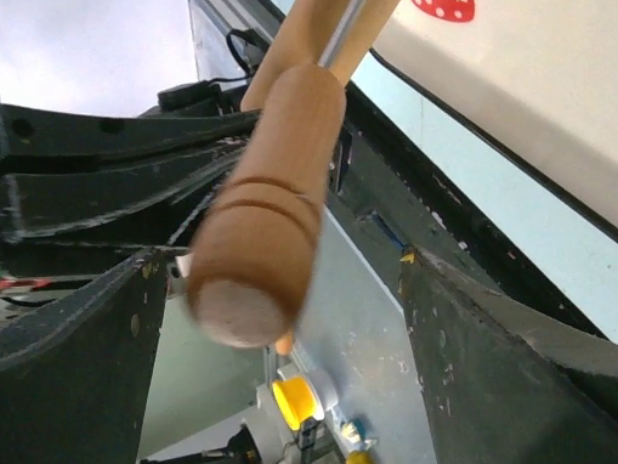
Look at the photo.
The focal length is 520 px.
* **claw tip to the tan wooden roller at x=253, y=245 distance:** 2.9 centimetres
